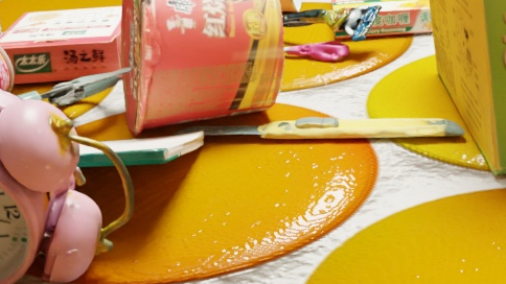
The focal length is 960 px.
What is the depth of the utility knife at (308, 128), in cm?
70.1
